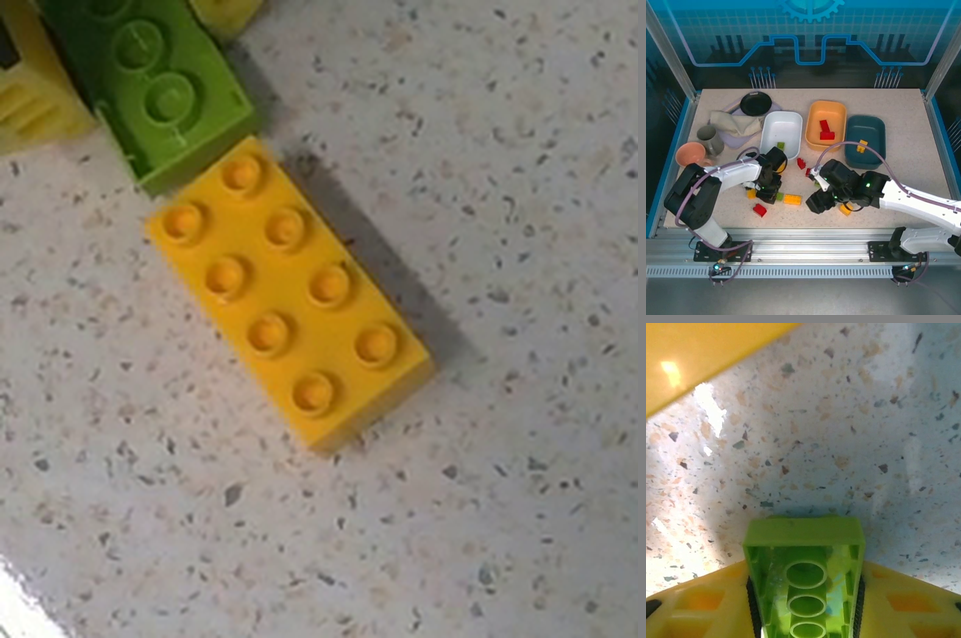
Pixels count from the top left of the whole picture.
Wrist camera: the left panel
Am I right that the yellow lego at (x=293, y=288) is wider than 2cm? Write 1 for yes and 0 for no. 1
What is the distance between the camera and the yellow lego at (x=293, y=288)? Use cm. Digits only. 22.9
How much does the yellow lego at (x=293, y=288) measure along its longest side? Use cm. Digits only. 6.5
